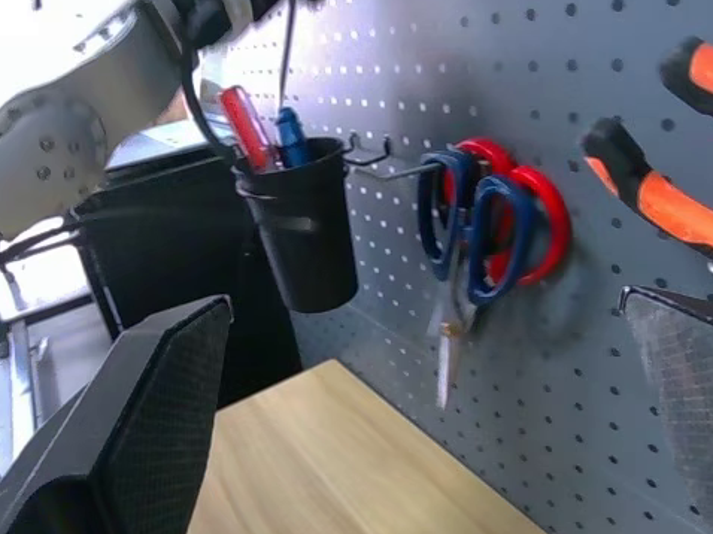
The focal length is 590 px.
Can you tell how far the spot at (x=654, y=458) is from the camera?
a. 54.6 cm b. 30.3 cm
b

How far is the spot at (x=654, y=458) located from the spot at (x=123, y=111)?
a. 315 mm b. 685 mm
a

